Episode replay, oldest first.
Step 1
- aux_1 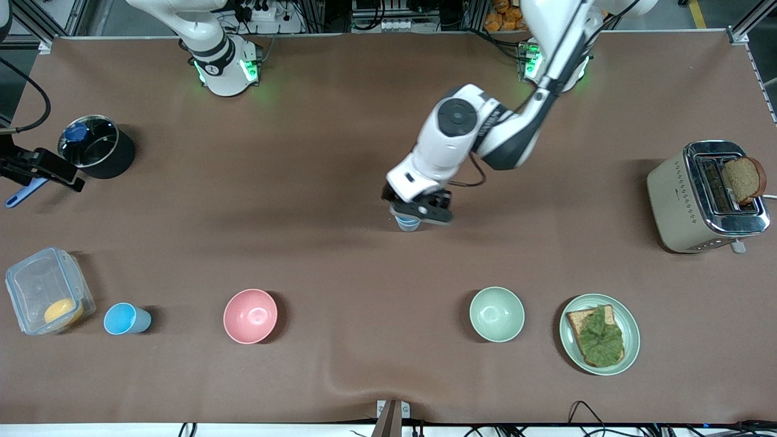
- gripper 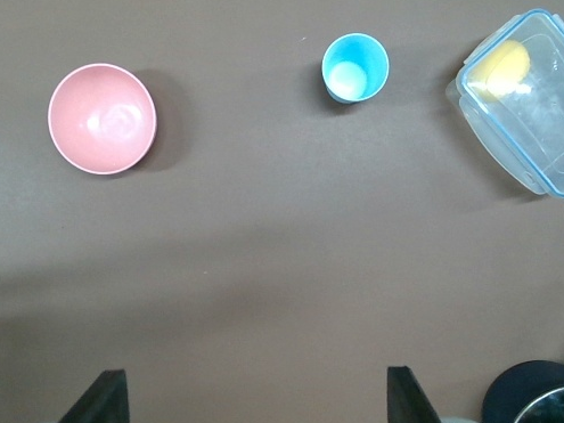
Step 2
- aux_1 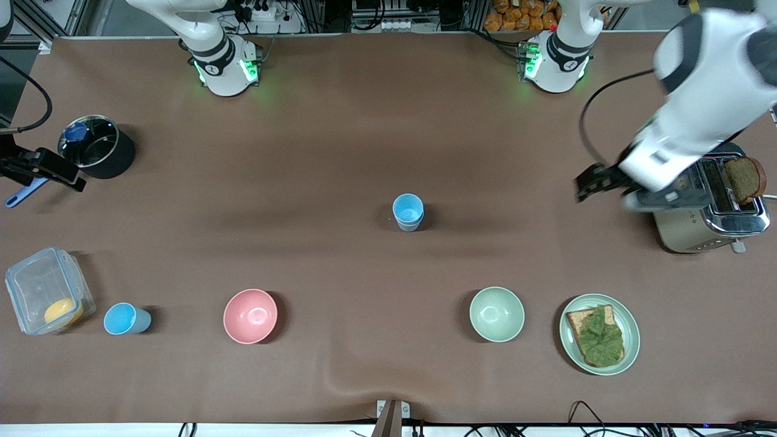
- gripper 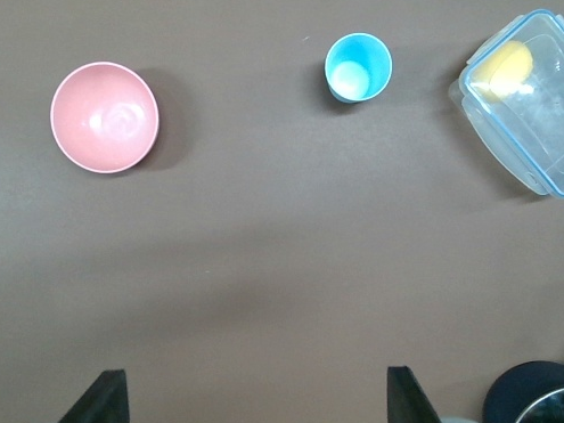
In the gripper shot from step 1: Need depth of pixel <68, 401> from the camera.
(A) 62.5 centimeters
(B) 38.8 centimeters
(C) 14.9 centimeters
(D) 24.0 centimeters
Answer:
(A) 62.5 centimeters
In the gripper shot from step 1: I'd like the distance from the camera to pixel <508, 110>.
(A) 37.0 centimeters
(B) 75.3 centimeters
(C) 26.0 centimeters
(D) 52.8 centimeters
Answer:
(D) 52.8 centimeters
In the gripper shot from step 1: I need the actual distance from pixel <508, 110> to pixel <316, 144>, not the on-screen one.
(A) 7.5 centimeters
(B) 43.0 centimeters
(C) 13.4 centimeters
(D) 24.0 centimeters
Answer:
(D) 24.0 centimeters
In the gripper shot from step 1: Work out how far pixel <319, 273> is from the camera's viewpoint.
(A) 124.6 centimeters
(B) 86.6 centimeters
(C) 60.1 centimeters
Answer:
(C) 60.1 centimeters
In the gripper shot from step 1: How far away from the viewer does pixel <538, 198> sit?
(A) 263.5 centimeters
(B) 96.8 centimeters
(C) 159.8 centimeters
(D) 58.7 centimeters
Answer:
(D) 58.7 centimeters
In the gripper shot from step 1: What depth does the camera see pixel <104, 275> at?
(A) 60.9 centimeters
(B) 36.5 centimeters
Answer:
(A) 60.9 centimeters
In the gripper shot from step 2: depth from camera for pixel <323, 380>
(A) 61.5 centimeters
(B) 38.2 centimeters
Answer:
(A) 61.5 centimeters
